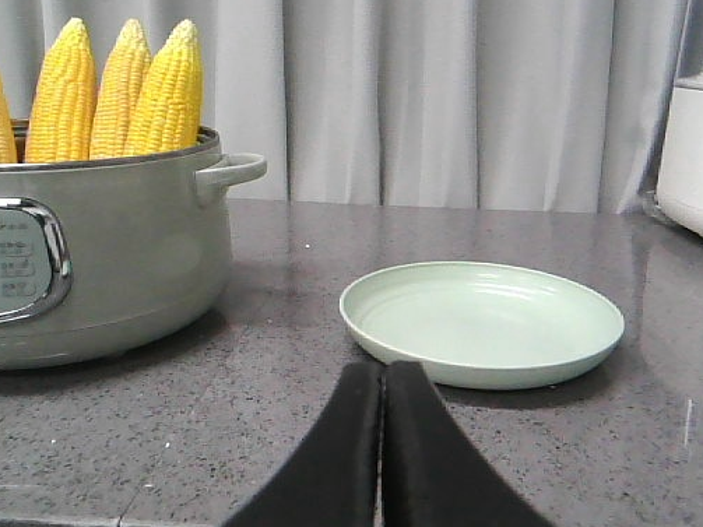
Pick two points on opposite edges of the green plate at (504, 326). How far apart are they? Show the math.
True size ≈ 18.7 cm
Edges: (343, 317), (622, 334)
Apparent size = √((622 − 343)² + (334 − 317)²) = 280 px
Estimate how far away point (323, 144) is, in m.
0.916
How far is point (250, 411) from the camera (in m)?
0.404
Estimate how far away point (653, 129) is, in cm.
86.4
